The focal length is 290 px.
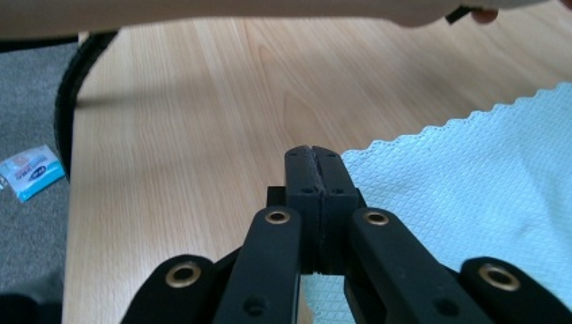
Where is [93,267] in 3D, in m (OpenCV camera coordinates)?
(-0.090, 0.050, 0.137)

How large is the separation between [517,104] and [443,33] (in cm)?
10.5

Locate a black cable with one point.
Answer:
[70,81]

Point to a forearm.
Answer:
(270, 12)

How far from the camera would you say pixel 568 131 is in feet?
0.608

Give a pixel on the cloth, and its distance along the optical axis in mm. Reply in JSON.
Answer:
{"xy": [471, 196], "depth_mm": 166}

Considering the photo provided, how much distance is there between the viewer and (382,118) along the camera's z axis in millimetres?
200

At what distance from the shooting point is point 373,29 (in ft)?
0.863

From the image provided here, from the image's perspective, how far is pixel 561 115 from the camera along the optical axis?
0.191 meters

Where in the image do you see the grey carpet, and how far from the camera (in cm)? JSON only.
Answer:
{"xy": [30, 101], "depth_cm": 109.9}

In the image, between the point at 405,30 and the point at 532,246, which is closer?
the point at 532,246

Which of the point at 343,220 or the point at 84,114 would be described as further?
the point at 84,114

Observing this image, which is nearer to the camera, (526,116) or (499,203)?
(499,203)

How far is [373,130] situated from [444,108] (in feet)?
0.195

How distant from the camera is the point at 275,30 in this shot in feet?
0.840

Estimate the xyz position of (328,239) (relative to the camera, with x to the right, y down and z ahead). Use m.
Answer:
(0.012, 0.022, 0.081)

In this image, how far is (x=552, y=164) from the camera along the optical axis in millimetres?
175

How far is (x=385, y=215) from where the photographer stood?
7.3 centimetres

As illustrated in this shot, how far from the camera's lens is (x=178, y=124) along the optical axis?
0.621 feet

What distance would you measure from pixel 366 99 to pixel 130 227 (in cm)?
16.9

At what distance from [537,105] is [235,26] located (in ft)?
0.775
